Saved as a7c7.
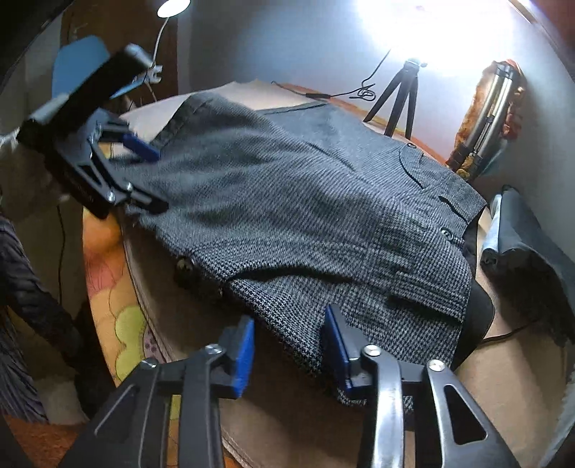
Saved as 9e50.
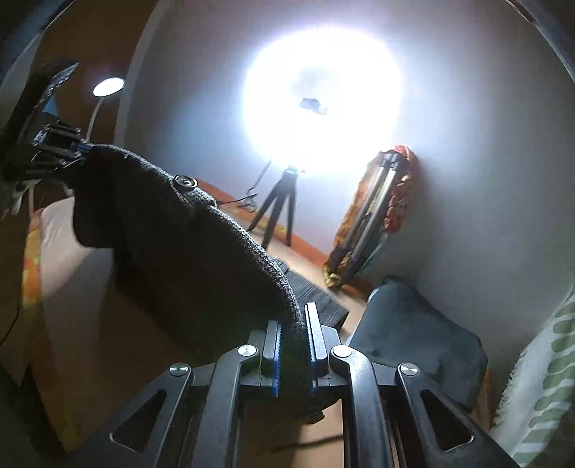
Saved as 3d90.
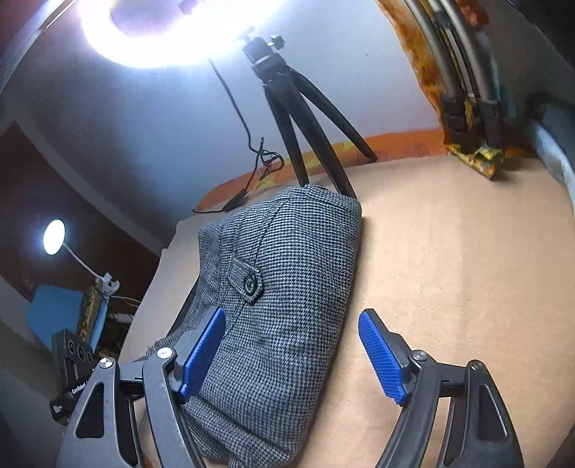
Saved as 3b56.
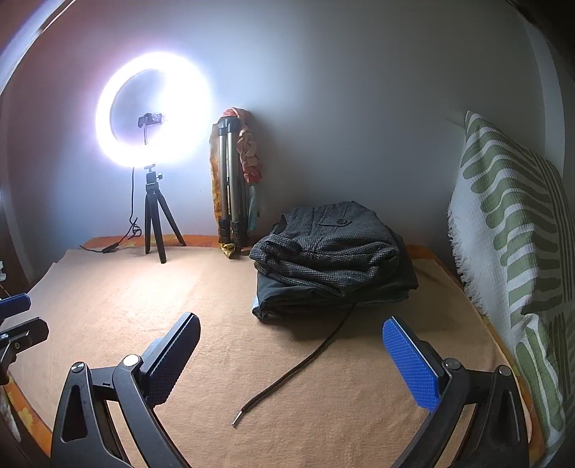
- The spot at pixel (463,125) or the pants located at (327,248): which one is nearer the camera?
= pants located at (327,248)
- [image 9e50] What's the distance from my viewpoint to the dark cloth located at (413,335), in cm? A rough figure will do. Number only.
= 31
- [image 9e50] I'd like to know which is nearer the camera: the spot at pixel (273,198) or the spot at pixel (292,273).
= spot at pixel (292,273)
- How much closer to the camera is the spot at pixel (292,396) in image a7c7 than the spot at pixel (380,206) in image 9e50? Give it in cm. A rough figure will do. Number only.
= 29
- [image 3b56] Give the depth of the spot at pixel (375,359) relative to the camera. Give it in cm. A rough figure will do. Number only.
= 26
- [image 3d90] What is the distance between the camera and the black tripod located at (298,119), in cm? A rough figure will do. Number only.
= 19
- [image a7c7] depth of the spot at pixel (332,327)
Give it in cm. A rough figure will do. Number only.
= 10
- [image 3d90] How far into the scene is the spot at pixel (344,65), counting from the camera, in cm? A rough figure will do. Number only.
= 21
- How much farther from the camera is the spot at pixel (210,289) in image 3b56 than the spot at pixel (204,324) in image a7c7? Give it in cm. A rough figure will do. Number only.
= 25
